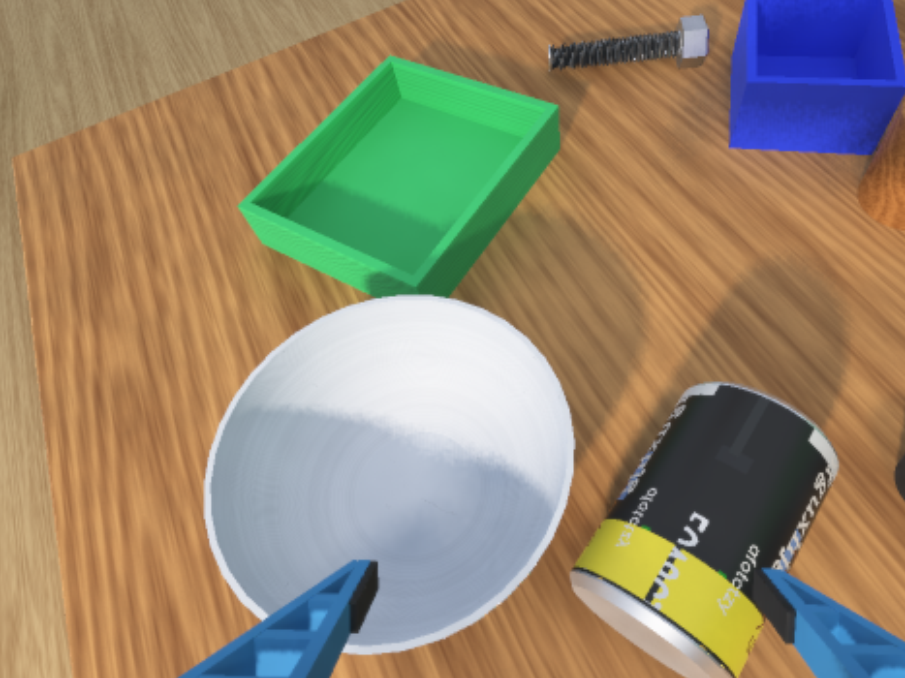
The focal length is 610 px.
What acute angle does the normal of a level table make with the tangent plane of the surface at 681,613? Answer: 79 degrees.
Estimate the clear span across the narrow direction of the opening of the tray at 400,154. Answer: 0.134 m.
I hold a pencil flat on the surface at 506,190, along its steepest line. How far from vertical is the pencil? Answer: 1 degree.
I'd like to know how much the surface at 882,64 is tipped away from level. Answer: 89 degrees.
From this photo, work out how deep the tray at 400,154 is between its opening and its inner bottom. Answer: 0.032 m.
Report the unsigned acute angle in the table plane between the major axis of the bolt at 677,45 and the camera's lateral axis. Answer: 1 degree.
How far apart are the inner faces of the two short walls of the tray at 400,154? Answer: 0.159 m.
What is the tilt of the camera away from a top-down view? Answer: 33 degrees.
